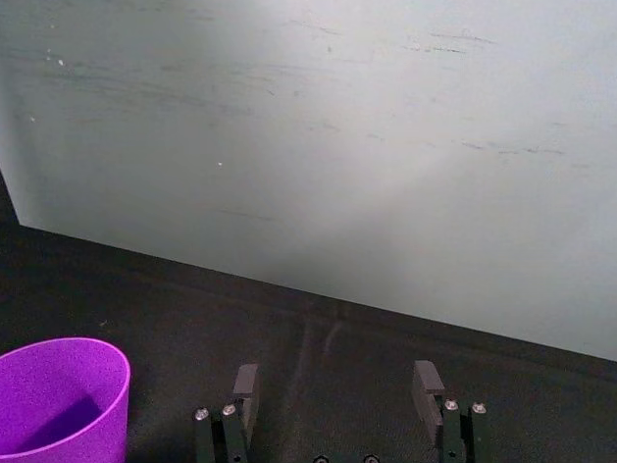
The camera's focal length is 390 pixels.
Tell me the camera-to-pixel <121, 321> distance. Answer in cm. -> 33.7
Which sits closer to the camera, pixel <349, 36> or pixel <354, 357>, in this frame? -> pixel <354, 357>
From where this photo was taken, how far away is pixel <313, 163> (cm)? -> 66.8
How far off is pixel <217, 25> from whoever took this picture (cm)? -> 62.5
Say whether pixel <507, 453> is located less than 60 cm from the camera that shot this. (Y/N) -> Y
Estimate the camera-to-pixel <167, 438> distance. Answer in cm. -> 24.9
